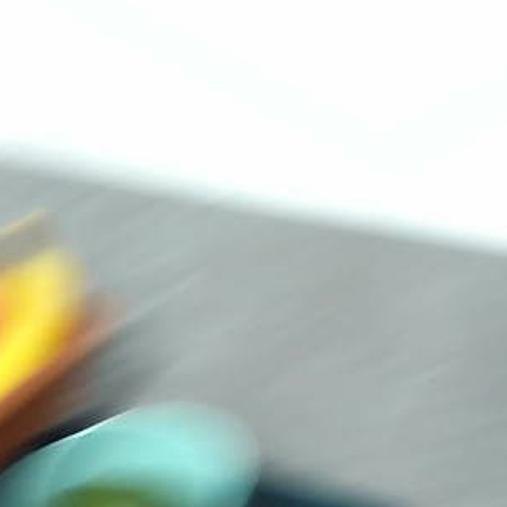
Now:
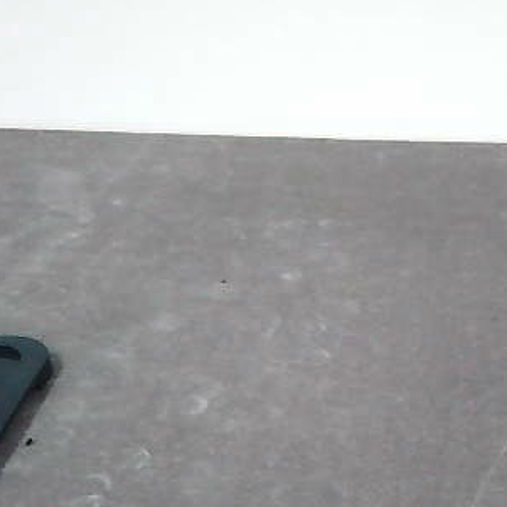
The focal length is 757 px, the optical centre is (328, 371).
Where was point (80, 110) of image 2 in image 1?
[433, 220]
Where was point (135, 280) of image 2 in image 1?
[470, 447]
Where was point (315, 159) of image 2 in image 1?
out of view
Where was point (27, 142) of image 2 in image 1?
[385, 246]
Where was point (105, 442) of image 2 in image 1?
out of view
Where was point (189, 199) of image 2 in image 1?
out of view
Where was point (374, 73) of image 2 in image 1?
out of view
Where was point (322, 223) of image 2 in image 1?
out of view
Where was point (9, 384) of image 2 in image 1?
out of view
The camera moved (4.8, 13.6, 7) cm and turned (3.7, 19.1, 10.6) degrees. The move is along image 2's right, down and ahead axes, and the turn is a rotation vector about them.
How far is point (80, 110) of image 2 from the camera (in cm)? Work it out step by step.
Match in image 1: (433, 220)
Lens distortion: small
Corrected for the turn = (433, 220) rotated by (-3.7, -19.1, -10.6) degrees = (154, 275)
Disparity in y = 275 - 110 = 165 px
Pixels from centre = 275 - 371 = -96 px
Depth = (focal length * move down - pixels from centre * move ahead) / disparity = (757 * 13.6 - (-96) * 7) / 165 = (10295.2 - (-672)) / 165 = 10967.2 / 165 = 66.5 cm
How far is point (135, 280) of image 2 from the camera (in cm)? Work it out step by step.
Match in image 1: (470, 447)
Lens distortion: small
Corrected for the turn = (470, 447) rotated by (-3.7, -19.1, -10.6) degrees = (233, 492)
Disparity in y = 492 - 280 = 212 px
Pixels from centre = 492 - 371 = 121 px
Depth = (focal length * move down - pixels from centre * move ahead) / disparity = (757 * 13.6 - 121 * 7) / 212 = (10295.2 - 847) / 212 = 9448.2 / 212 = 44.6 cm
